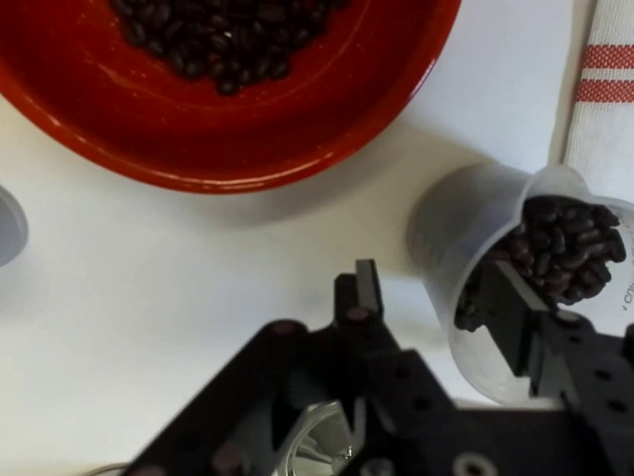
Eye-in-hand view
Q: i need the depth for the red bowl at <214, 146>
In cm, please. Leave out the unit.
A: 18.2
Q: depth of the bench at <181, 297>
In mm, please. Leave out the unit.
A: 242
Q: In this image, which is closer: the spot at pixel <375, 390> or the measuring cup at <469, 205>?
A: spot at pixel <375, 390>
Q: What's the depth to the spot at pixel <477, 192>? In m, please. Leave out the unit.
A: 0.189
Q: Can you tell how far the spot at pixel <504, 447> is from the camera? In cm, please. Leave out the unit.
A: 8.5
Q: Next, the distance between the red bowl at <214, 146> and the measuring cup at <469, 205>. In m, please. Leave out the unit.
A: 0.099
